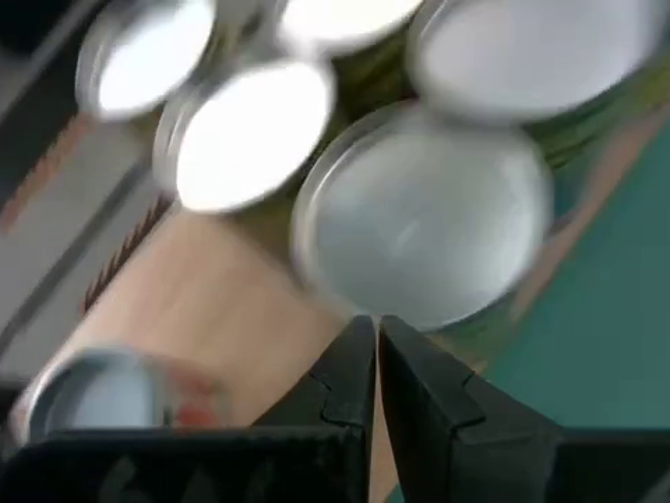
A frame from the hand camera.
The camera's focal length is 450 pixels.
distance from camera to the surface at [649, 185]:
244 mm
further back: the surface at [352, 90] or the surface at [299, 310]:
the surface at [299, 310]
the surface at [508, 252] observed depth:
115 mm
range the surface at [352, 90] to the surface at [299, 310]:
114 mm
